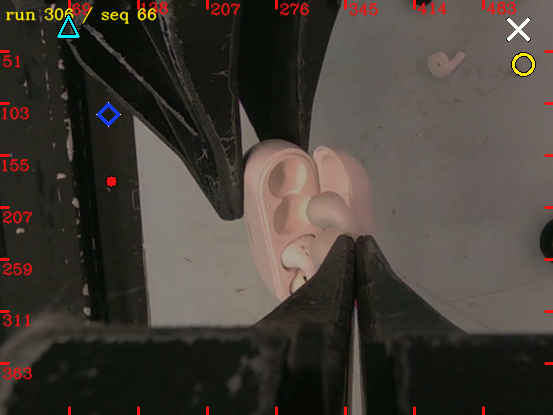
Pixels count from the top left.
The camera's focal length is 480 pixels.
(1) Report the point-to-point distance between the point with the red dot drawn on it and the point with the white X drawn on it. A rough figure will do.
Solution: 30 centimeters
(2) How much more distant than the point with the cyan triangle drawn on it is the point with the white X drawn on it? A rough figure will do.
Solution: 17 centimeters
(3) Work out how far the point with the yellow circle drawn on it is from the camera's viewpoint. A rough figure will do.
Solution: 33 centimeters
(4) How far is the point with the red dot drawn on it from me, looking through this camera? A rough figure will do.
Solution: 31 centimeters
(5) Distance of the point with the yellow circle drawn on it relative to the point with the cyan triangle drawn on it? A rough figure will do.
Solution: 31 centimeters
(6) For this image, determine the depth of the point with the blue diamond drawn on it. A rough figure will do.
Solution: 31 centimeters
